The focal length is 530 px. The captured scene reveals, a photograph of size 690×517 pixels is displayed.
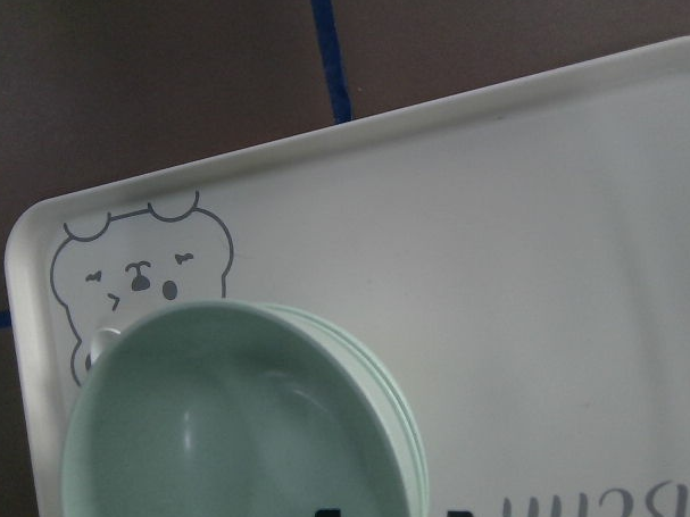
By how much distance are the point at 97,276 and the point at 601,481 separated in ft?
0.882

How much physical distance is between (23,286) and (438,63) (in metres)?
0.253

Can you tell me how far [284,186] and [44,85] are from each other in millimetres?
161

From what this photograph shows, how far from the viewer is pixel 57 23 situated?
303 mm

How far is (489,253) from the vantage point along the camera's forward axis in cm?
23.9

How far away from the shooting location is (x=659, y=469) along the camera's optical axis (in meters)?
0.220

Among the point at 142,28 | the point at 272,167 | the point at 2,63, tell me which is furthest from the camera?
the point at 2,63

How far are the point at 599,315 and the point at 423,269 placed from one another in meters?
0.078

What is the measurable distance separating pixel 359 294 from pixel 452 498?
4.02 inches

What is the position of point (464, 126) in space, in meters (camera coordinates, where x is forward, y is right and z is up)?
(0.243, 0.055, 0.061)

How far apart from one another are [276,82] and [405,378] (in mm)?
161

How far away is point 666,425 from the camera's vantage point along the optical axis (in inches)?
8.63

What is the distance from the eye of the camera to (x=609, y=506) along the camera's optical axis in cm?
22.4

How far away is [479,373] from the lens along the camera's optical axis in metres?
0.238

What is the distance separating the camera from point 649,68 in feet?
0.734

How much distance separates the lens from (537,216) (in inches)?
9.22

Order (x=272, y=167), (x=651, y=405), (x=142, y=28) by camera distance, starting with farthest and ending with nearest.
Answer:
(x=142, y=28)
(x=272, y=167)
(x=651, y=405)

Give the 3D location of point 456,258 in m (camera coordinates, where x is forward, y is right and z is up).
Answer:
(0.242, 0.051, 0.000)

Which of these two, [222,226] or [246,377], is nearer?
[246,377]

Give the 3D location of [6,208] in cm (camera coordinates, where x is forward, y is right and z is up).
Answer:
(30.8, -19.8, 2.9)

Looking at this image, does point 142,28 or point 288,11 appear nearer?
point 288,11

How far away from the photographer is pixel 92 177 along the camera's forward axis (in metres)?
0.294

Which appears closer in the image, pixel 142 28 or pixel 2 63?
pixel 142 28
